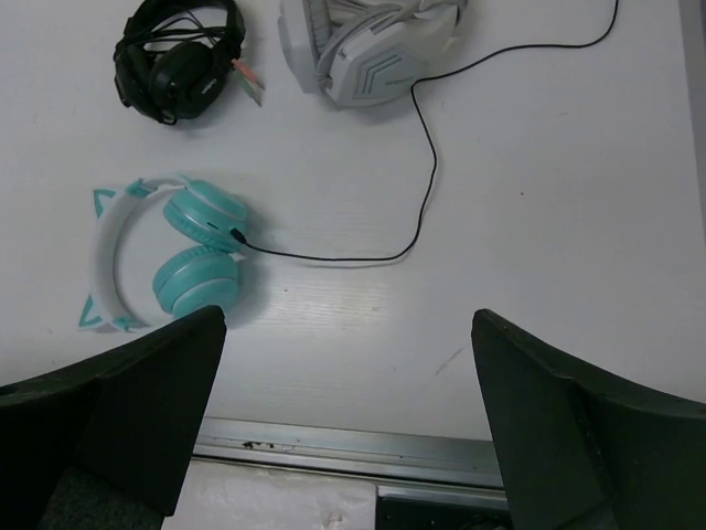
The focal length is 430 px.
Operator: Find the depth of the spot at [89, 417]. No need to be exact. Say it as you would aloud.
Robot: seventy-seven millimetres
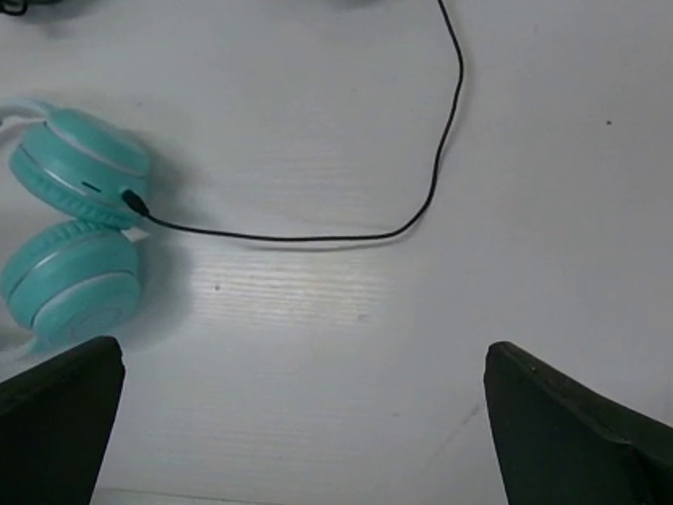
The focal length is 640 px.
Operator: Find the depth of the spot at [83, 428]. No need to be exact. Say it as you would aloud.
Robot: one hundred twenty-four millimetres
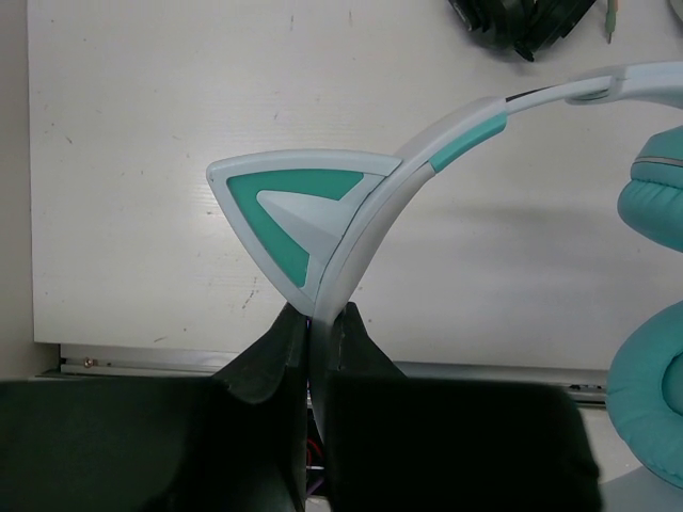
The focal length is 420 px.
Operator: Find the depth of the spot at [513, 33]. No need to be exact. Say it as you would aloud.
Robot: three hundred ninety-five millimetres
